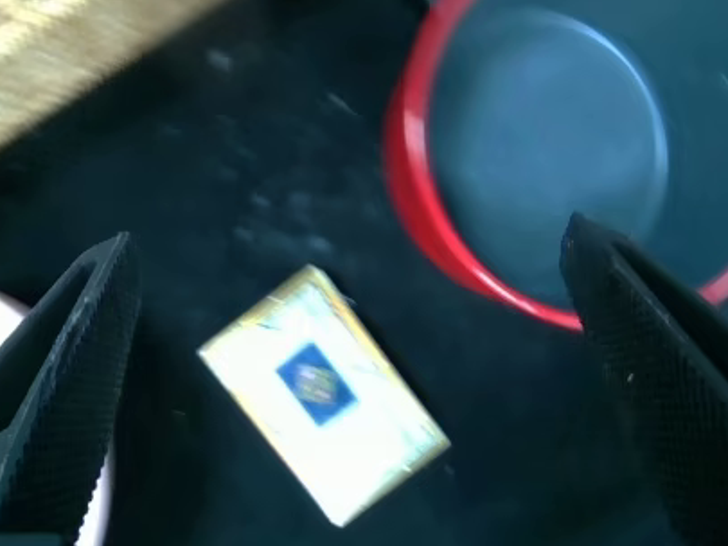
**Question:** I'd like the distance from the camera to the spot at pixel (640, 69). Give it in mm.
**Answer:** 283 mm

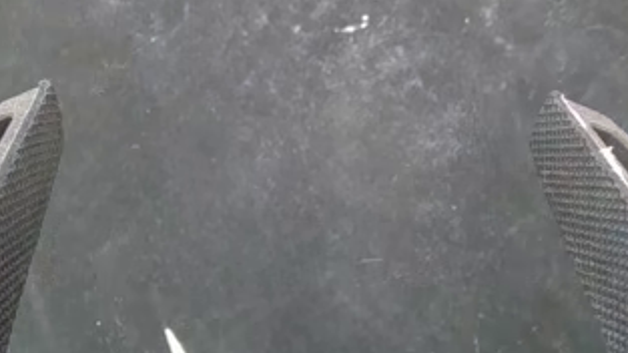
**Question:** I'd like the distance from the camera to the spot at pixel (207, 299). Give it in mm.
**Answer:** 247 mm

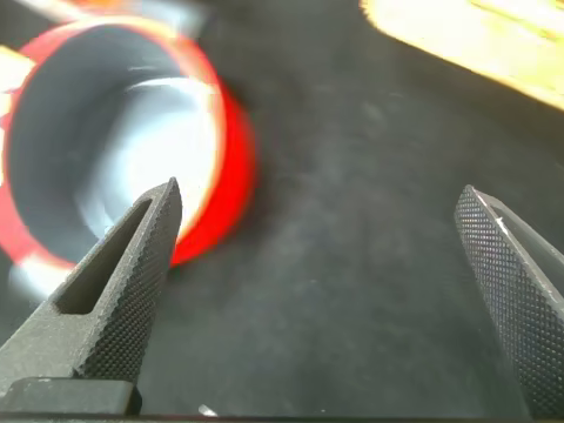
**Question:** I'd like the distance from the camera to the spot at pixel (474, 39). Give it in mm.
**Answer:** 200 mm

